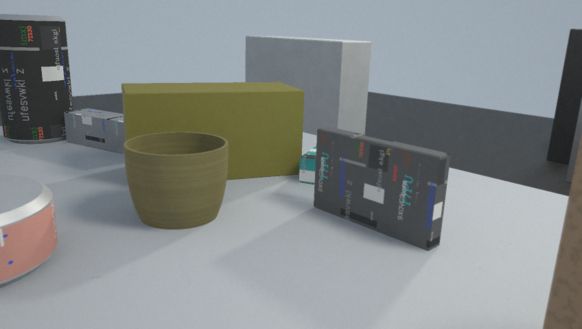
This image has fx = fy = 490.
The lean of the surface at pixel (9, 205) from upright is 90°.
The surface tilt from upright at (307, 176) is 0°.
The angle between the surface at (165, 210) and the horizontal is 78°.
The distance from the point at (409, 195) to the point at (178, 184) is 132 millimetres.
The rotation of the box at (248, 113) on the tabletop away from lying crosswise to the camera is 20°.
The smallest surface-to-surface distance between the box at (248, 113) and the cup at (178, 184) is 31 millimetres.
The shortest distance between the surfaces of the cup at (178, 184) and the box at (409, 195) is 59 millimetres.
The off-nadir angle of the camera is 74°.
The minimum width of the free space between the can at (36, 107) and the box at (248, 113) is 119 millimetres.
